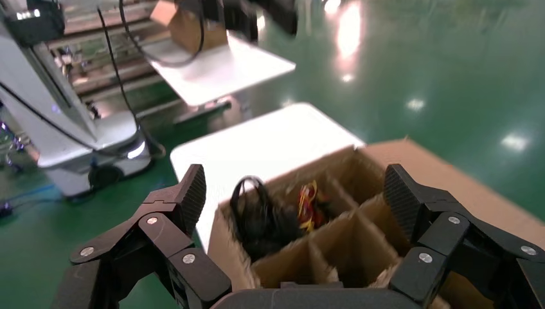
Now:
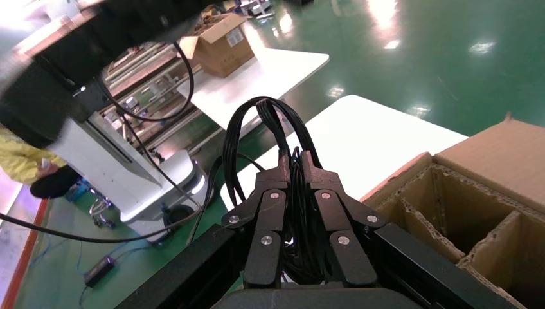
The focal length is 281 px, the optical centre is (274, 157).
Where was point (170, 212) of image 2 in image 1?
[98, 170]
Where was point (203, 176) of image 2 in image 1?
[144, 143]
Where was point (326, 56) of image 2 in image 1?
[293, 65]
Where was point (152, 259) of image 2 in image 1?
[61, 215]
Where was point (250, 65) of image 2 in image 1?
[222, 52]
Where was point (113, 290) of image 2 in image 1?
[4, 238]
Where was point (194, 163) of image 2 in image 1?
[137, 128]
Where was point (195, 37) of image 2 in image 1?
[175, 5]
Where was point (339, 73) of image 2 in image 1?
[297, 85]
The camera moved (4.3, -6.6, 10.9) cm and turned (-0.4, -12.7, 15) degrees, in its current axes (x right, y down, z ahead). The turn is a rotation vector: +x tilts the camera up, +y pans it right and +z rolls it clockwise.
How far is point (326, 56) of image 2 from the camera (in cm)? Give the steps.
Same point in image 1: (293, 65)
Lens distortion: small
Without the rotation = (293, 65) rotated by (0.4, 12.7, -15) degrees = (331, 50)
Disparity in y = 50 − 56 = -6 px, too small to triangulate
Depth by eye ≈ 132.5 cm
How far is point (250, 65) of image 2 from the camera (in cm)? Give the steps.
Same point in image 1: (222, 52)
Lens distortion: small
Without the rotation = (222, 52) rotated by (0.4, 12.7, -15) degrees = (259, 61)
Disparity in x = 259 − 250 = 9 px, too small to triangulate
Depth by eye ≈ 169.8 cm
